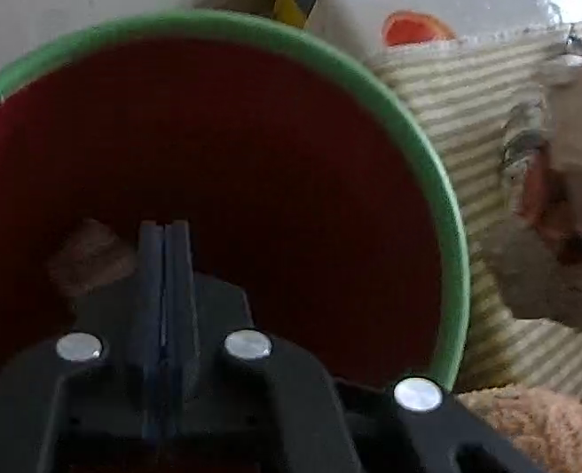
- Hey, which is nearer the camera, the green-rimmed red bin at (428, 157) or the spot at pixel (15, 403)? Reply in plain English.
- It looks like the spot at pixel (15, 403) is nearer.
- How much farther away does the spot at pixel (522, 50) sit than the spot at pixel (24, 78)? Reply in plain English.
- By about 159 millimeters.
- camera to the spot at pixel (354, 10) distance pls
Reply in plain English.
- The spot at pixel (354, 10) sits about 329 millimeters away.
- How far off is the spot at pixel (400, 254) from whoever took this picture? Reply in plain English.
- About 271 millimeters from the camera.
